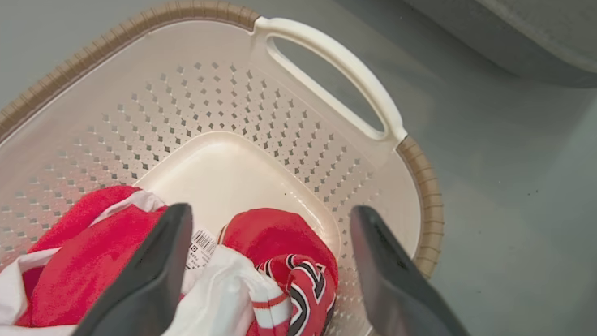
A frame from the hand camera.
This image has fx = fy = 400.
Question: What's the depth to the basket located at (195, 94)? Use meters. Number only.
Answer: 0.306

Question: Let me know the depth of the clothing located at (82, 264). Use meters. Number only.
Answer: 0.257

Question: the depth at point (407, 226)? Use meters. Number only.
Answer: 0.266

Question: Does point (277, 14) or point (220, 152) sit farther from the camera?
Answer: point (277, 14)

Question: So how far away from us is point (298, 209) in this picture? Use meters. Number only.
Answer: 0.368

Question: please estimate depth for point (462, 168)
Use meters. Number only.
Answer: 0.420

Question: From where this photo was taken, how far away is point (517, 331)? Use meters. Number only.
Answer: 0.375

